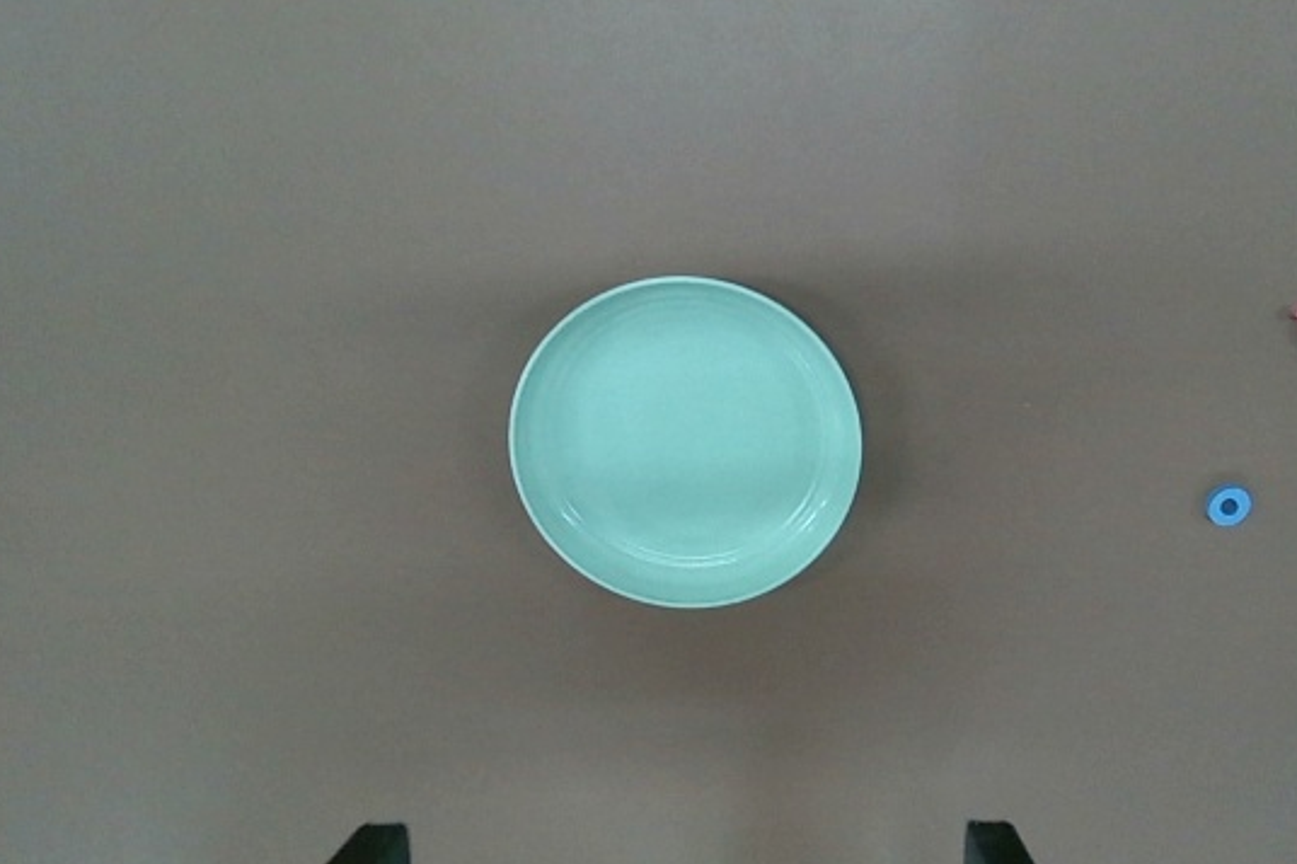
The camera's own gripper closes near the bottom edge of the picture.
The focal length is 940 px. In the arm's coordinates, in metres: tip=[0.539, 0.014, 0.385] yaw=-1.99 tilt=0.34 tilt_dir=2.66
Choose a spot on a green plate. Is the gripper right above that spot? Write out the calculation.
Green plate: at (686, 427)
Where the gripper would land: (744, 313)
Error right in the picture ≈ -0.035 m
Error up in the picture ≈ -0.068 m
Picture right, in the arm's axes = (cos(yaw), sin(yaw)) = (cos(-1.99), sin(-1.99)) = (-0.407, -0.913)
Picture up, in the arm's axes = (-sin(yaw), cos(yaw)) = (0.913, -0.407)
Move = error right * picture right + error up * picture up = -0.035 * (-0.407, -0.913) + (-0.068) * (0.913, -0.407) = (-0.048, 0.060) m
Target = tip + move = (0.539, 0.014) + (-0.048, 0.060) = (0.491, 0.074) m
Length of the move = sqrt((-0.048)^2 + 0.060^2) = 0.077 m
Lined up (within 0.02 m)? 0.077 >= 0.02, so no
